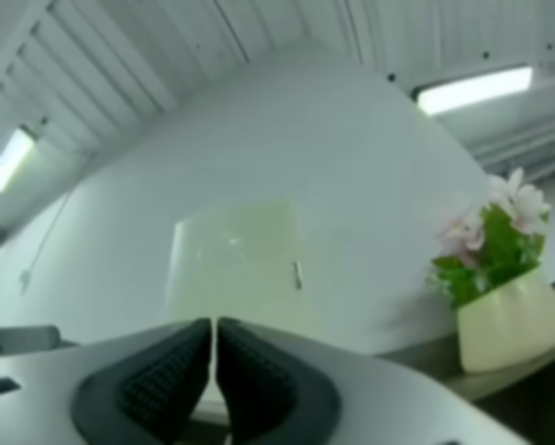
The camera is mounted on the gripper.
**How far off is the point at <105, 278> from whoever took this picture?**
approx. 20.9 inches

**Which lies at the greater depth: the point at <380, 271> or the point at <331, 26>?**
the point at <331, 26>

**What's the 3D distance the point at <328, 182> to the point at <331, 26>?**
approx. 50.9 inches

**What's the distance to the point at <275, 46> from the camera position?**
approx. 44.9 inches

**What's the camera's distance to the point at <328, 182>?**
approx. 19.3 inches

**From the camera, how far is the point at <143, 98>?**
approx. 45.3 inches

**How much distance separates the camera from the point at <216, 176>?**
approx. 25.0 inches

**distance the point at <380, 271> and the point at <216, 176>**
approx. 19.7 inches

